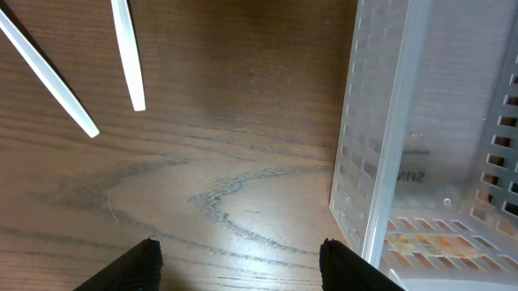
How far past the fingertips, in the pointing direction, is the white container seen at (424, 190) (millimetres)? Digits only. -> 112
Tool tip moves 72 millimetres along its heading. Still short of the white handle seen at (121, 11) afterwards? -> yes
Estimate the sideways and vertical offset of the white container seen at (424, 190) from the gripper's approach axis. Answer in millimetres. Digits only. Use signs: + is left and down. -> -142, 47
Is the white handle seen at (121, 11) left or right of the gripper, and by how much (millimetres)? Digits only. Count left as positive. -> 75
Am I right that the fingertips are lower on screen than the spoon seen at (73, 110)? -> yes
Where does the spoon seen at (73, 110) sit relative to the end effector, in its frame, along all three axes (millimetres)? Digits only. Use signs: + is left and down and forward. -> 114, -12, 121
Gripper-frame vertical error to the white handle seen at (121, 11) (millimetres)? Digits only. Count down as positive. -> -74
